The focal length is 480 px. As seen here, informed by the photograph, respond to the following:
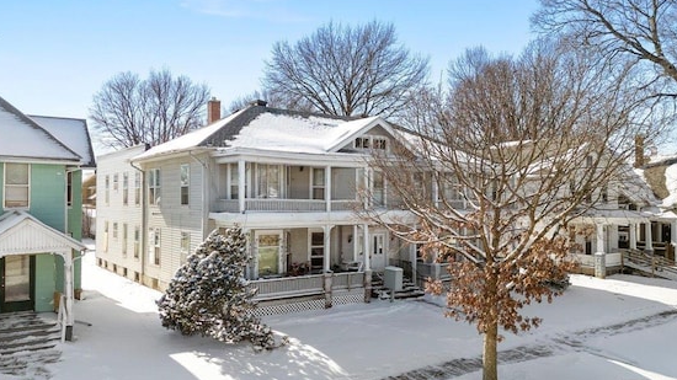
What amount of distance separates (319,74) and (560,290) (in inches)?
1090

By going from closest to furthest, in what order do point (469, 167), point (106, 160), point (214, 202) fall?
point (469, 167)
point (214, 202)
point (106, 160)

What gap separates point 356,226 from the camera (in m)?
21.2

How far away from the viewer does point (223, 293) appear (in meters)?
14.4

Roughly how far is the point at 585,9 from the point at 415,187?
15.6 m

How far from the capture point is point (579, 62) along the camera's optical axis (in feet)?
43.7

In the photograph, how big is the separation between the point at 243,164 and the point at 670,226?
31670 mm

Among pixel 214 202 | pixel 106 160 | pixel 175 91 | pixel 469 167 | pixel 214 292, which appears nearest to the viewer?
pixel 469 167

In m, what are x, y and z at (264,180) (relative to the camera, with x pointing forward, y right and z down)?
(20.36, -3.18, -0.42)

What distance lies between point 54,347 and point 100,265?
58.4ft

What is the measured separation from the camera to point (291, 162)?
1935cm

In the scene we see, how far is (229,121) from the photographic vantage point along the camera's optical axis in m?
21.7

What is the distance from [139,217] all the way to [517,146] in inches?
773

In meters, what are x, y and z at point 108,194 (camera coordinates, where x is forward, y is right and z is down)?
(28.84, -13.97, 0.30)

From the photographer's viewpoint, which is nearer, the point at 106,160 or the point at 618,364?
the point at 618,364

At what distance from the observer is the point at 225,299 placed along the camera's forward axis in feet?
47.0

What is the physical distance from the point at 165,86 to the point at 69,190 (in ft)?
110

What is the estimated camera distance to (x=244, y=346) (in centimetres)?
1441

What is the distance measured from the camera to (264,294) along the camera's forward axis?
1831 centimetres

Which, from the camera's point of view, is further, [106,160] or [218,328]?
[106,160]

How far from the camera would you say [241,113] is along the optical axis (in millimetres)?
22542

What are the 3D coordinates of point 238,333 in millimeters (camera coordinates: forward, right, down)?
(14031, -2963, 4246)
